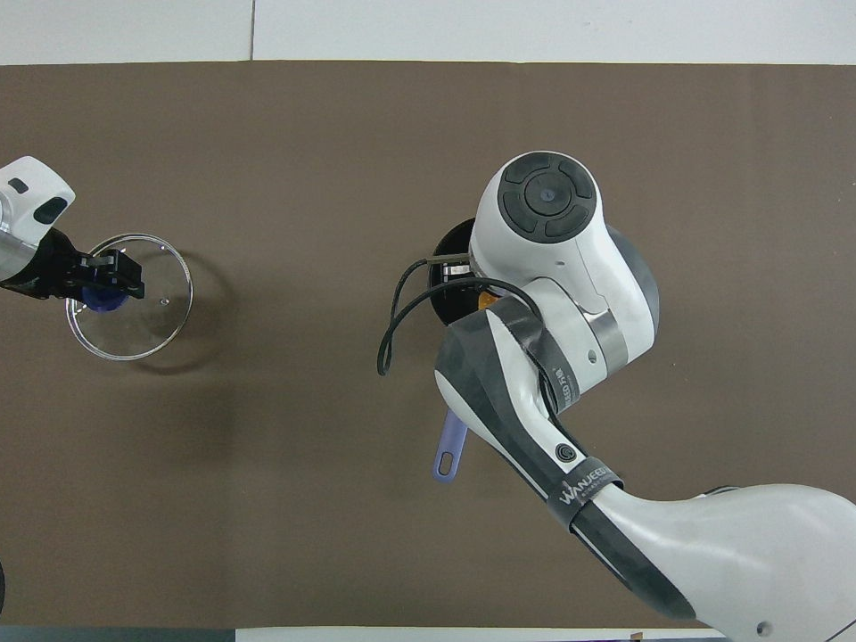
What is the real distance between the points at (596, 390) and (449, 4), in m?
0.612
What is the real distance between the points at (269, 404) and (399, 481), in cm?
20.8
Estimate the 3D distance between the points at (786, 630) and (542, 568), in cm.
52.7
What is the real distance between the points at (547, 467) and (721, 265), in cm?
57.3
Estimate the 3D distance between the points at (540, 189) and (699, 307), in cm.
50.9
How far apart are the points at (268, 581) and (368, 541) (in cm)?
14.2
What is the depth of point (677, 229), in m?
0.875
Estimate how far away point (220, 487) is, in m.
0.819
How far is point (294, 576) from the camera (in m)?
0.816
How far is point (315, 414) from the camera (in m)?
0.844
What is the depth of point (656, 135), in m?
0.884
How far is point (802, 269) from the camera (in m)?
0.865
